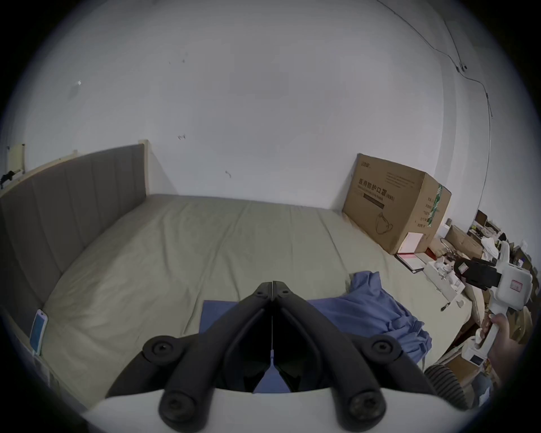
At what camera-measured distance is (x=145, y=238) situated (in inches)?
20.19

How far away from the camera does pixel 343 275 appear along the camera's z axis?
53.4 centimetres

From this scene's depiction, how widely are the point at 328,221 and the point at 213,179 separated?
2.603 ft

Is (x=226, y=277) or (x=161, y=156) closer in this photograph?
(x=226, y=277)

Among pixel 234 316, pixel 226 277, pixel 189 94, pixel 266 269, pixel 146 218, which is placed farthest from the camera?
pixel 189 94

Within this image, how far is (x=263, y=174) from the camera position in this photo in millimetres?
1040

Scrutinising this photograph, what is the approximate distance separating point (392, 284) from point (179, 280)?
788 mm

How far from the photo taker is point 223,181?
101.5 cm

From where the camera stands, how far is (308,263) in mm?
575

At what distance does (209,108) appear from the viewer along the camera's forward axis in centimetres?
78.7

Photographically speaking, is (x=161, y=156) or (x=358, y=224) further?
(x=358, y=224)

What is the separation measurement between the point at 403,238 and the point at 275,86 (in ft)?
3.891

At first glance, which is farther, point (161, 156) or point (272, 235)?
point (161, 156)

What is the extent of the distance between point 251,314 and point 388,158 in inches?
63.18

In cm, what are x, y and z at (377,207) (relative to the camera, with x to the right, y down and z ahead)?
(68.2, -6.0, 88.0)

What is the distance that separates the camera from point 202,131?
84.5 centimetres

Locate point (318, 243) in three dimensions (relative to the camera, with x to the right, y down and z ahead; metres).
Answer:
(0.224, 0.123, 0.719)

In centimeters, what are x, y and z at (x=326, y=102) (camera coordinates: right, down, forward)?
(38.3, -78.3, 87.3)

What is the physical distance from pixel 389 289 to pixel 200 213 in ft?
3.096

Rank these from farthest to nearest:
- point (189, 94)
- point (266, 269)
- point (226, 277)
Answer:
point (189, 94) > point (266, 269) > point (226, 277)

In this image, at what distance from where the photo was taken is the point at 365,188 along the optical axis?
1.001 m

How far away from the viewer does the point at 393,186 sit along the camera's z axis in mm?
757

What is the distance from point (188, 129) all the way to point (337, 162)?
105.7cm
